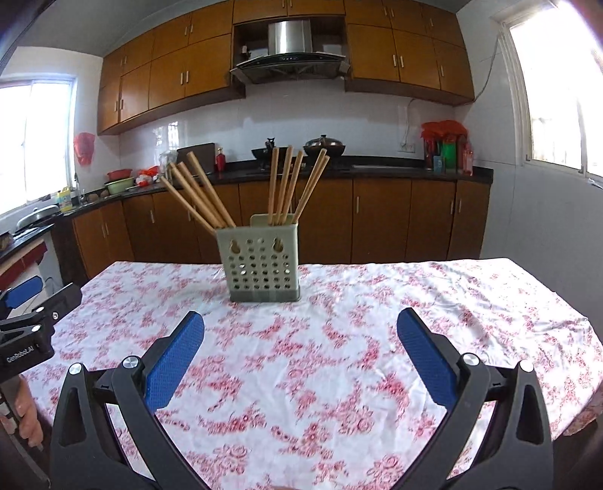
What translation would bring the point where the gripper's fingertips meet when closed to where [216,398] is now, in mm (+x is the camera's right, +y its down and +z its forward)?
(-95, 134, 76)

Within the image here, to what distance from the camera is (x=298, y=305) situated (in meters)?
0.377

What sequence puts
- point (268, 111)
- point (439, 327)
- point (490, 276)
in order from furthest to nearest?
point (268, 111), point (490, 276), point (439, 327)

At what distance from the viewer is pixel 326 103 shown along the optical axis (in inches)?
65.96

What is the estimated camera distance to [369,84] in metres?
1.397

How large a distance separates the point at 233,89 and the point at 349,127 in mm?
991

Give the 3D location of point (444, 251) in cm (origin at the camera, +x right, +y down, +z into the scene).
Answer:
(107.4, 5.4, 150.6)

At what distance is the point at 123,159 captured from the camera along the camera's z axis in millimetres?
1902

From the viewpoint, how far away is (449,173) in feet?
4.520

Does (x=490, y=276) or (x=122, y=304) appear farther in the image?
(x=490, y=276)

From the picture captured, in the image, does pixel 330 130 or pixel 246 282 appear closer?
pixel 246 282

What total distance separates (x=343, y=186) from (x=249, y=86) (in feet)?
4.117

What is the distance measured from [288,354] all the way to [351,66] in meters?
1.756

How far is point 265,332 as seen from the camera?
12.43 inches

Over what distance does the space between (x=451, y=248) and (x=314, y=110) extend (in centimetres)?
154.6

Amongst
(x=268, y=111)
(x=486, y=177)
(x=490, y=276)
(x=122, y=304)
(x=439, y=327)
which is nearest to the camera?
(x=439, y=327)

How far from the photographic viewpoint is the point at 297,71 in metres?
1.405

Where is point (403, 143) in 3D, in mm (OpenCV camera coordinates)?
(888, -883, 1743)

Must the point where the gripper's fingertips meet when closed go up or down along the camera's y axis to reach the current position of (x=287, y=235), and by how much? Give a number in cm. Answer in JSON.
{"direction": "up", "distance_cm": 5.1}

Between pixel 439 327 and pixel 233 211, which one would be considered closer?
pixel 439 327

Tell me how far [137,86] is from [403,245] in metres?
2.573

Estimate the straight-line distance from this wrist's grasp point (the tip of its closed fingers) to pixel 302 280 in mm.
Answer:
324

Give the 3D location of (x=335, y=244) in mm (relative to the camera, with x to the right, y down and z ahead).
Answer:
(229, -5, 1536)

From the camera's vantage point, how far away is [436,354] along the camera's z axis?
0.070 m

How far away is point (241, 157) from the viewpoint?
1872mm

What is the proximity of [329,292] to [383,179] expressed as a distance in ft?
3.837

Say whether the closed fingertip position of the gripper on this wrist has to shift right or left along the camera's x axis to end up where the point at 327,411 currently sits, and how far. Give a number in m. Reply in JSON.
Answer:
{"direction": "right", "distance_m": 0.026}
